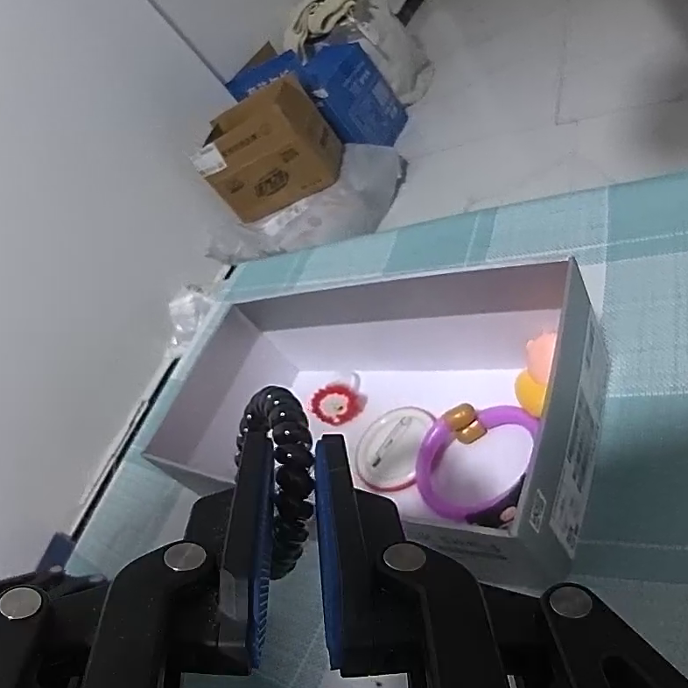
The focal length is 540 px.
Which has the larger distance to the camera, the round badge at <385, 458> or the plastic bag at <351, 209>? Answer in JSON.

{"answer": "plastic bag"}

